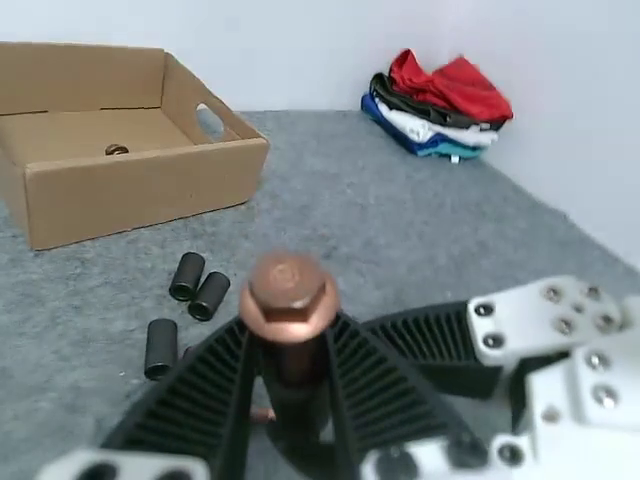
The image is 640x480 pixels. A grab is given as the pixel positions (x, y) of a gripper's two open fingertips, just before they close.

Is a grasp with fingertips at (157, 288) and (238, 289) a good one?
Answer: Yes

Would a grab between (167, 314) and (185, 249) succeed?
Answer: Yes

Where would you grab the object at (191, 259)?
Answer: [[156, 282], [241, 298]]

